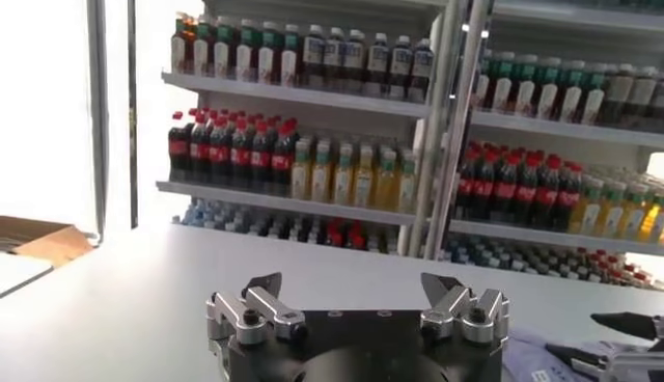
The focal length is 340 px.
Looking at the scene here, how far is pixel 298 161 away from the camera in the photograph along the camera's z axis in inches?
45.26

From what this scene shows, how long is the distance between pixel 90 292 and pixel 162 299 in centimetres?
8.7

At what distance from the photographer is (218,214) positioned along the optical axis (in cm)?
133.4

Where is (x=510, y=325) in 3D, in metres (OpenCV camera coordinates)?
(0.243, 0.175, 0.462)

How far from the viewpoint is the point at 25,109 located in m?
1.851

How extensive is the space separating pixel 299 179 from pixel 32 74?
171.6 centimetres

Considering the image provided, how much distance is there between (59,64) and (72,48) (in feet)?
0.385

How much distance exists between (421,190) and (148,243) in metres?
0.826

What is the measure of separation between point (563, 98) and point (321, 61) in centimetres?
79.2

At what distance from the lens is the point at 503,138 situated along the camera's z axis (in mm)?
1423

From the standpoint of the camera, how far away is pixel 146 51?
162.6 centimetres

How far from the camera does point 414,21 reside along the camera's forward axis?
1.318 meters

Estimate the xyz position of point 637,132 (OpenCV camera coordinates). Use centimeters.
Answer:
(96.2, -20.2, 106.8)

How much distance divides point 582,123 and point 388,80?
64.8 cm

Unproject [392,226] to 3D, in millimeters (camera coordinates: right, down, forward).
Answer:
(251, 125, 1422)

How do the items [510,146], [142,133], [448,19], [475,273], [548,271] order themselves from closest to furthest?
[475,273], [448,19], [548,271], [510,146], [142,133]

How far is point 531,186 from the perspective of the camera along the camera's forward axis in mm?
1128

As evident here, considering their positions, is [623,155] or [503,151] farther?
[623,155]

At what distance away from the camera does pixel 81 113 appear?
1.838 m

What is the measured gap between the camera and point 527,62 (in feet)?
3.574

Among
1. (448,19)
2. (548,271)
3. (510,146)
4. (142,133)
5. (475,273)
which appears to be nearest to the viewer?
(475,273)

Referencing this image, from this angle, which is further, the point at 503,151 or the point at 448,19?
the point at 503,151

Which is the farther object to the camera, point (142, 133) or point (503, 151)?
point (142, 133)
